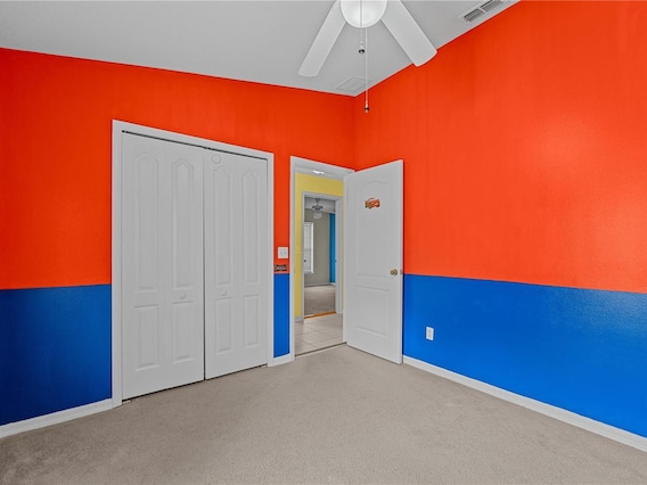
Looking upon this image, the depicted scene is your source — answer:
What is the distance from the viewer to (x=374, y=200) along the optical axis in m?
3.81

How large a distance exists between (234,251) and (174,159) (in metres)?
0.95

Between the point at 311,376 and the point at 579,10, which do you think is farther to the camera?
the point at 311,376

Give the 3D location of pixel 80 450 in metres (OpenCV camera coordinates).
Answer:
(-1.47, 1.25, 2.08)

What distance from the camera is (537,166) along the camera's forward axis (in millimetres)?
2565

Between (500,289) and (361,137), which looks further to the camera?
(361,137)

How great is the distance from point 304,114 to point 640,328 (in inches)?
132

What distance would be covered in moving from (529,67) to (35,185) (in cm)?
369

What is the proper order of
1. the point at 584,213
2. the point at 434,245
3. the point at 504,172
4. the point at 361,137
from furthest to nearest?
the point at 361,137 → the point at 434,245 → the point at 504,172 → the point at 584,213

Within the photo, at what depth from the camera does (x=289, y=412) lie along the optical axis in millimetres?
2515

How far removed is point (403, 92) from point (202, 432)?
353 cm

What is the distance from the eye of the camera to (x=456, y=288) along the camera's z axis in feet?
10.2

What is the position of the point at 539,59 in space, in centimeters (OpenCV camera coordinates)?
(162, -137, 255)

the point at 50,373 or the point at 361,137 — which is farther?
the point at 361,137

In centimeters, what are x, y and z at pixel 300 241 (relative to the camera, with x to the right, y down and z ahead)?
(-39, -1, 573)

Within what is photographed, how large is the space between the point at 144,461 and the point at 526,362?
2.68 m

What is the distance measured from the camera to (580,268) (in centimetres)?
234

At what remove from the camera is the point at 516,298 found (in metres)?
2.68

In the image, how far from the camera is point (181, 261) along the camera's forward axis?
2966 millimetres

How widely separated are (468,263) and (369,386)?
1.39m

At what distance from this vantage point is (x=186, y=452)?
6.69ft

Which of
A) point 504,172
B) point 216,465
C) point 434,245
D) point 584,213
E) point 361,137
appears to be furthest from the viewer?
point 361,137

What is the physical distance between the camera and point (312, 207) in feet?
29.5
